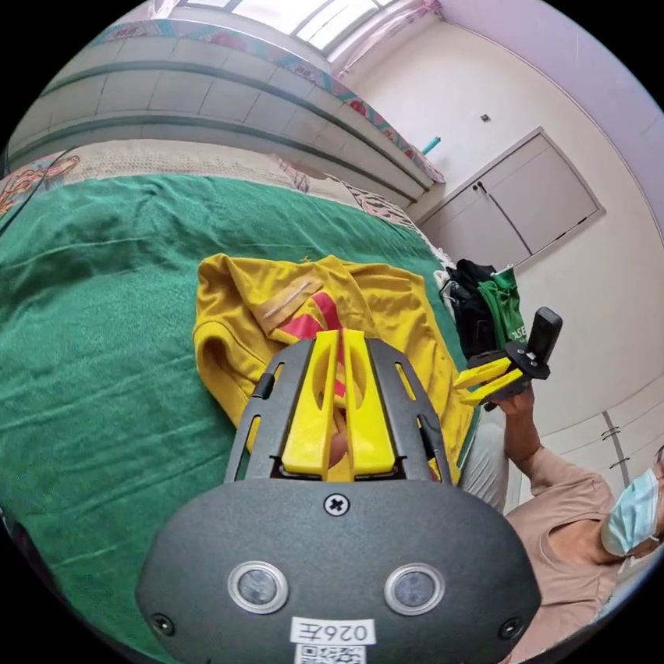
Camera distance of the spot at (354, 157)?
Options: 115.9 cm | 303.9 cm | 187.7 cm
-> 115.9 cm
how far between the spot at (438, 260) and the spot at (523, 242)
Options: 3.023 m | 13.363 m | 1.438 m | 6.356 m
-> 1.438 m
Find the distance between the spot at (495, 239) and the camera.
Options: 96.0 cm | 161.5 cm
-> 161.5 cm
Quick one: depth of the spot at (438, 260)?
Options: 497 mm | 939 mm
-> 939 mm
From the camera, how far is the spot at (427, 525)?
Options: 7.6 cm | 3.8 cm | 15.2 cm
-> 3.8 cm
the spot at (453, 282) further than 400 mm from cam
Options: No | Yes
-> Yes
